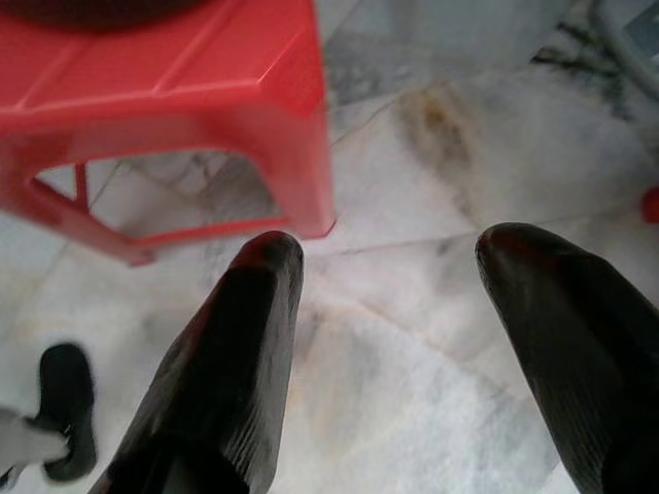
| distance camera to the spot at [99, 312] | 61.8 centimetres |
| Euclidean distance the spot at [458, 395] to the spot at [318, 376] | 21.5 centimetres |
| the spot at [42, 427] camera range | 51.6 centimetres |
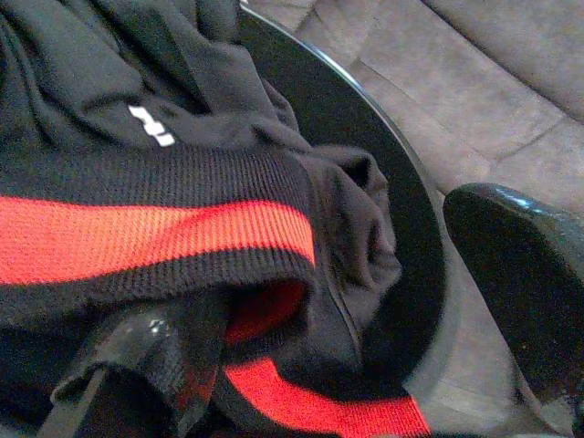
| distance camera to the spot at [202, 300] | 6.4 centimetres |
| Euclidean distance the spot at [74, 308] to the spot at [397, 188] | 22.0 centimetres |
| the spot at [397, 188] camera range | 25.0 centimetres |
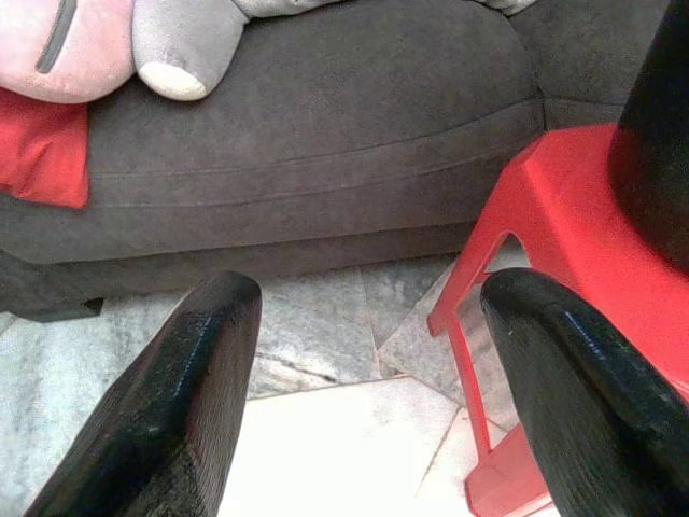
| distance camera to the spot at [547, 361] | 7.4 centimetres |
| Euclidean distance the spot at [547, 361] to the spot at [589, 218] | 31.5 centimetres |
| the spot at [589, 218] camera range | 34.2 centimetres |
